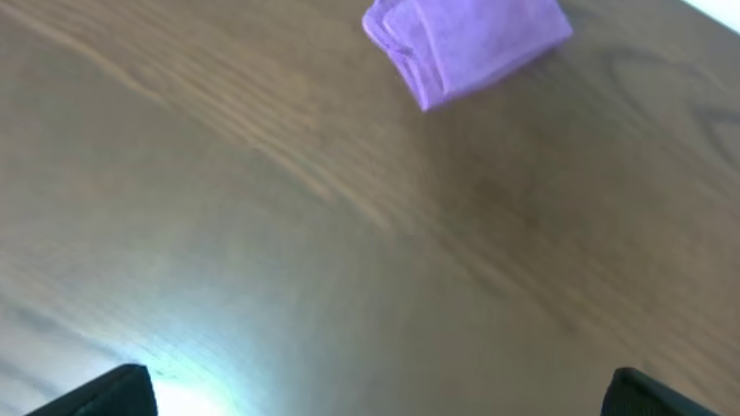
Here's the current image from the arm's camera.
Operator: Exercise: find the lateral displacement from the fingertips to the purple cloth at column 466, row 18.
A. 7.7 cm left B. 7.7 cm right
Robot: B
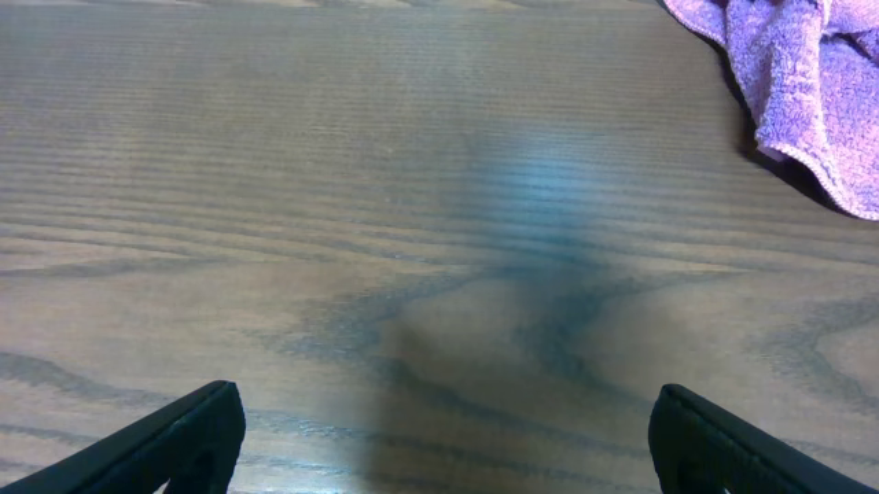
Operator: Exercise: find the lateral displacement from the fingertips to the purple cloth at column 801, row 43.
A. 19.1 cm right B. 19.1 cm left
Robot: A
